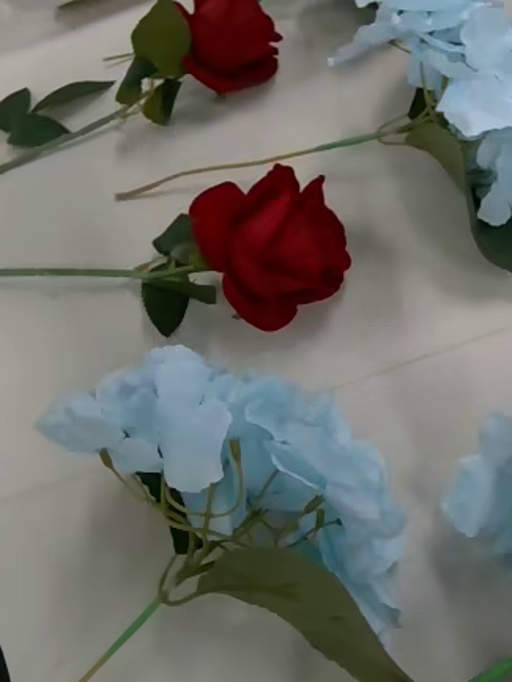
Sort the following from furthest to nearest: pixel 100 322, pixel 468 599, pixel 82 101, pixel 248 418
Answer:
pixel 82 101 > pixel 100 322 > pixel 468 599 > pixel 248 418

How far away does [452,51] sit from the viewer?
31.0 centimetres

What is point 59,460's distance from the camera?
0.371 meters

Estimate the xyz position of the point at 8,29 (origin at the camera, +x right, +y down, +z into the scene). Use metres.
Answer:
(-0.252, -0.318, 0.638)

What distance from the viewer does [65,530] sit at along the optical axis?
1.143 feet

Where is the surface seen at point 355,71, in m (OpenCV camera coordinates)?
(0.076, -0.206, 0.475)

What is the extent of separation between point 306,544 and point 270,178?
199 mm

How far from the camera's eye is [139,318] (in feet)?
1.339

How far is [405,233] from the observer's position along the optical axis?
0.389 m

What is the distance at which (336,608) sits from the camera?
0.229m

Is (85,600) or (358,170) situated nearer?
(85,600)

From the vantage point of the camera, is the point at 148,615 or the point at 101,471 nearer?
the point at 148,615

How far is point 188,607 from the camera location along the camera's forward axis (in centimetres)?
31.0

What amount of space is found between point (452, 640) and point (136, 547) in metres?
0.166

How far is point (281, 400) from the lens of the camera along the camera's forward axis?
0.247 meters

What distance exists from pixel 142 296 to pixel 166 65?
17.3 cm

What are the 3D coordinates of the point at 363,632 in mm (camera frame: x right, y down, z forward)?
(41, 110, 230)

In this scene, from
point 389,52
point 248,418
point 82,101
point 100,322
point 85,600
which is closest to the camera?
point 248,418

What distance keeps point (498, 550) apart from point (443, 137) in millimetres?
228

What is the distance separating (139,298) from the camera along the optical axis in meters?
0.417

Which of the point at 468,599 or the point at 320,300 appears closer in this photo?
the point at 468,599

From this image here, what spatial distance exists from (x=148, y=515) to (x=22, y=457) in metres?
0.095

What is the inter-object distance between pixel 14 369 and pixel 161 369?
0.195m
